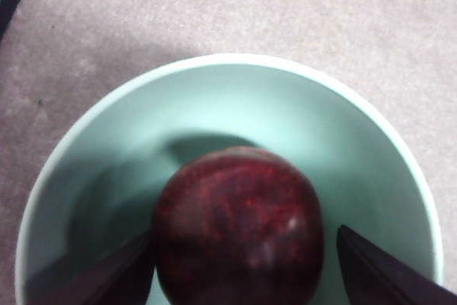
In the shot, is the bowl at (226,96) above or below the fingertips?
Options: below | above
above
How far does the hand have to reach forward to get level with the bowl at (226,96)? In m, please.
0.03 meters
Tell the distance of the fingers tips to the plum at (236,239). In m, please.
0.03 meters
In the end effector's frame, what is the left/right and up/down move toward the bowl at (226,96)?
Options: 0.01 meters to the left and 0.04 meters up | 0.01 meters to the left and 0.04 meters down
0.01 meters to the left and 0.04 meters up
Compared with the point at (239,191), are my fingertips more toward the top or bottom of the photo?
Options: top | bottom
bottom
